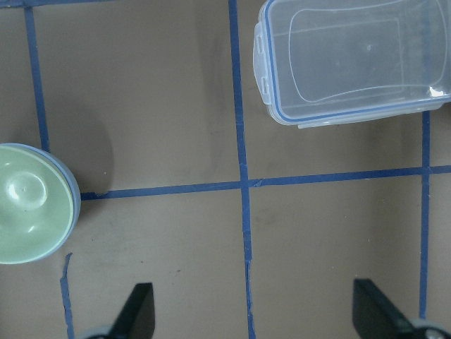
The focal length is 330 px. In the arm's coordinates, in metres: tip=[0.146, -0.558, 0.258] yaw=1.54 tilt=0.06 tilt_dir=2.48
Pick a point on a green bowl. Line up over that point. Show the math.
Green bowl: pixel (36, 200)
Where the gripper would land: (230, 200)
Offset right in the image ≈ -0.240 m
Offset up in the image ≈ 0.010 m
Image right, in the arm's axes = (cos(yaw), sin(yaw)) = (cos(1.54), sin(1.54)) = (0.031, 1.000)
Image up, in the arm's axes = (-sin(yaw), cos(yaw)) = (-1.000, 0.031)
Move = offset right × image right + offset up × image up = -0.240 × (0.031, 1.000) + 0.010 × (-1.000, 0.031) = (-0.017, -0.240) m
Target = tip + move = (0.146, -0.558) + (-0.017, -0.240) = (0.129, -0.798) m
Distance to move = √((-0.017)² + (-0.240)²) = 0.241 m
Lined up before moving (within 0.02 m)? 0.241 ≥ 0.02, so no
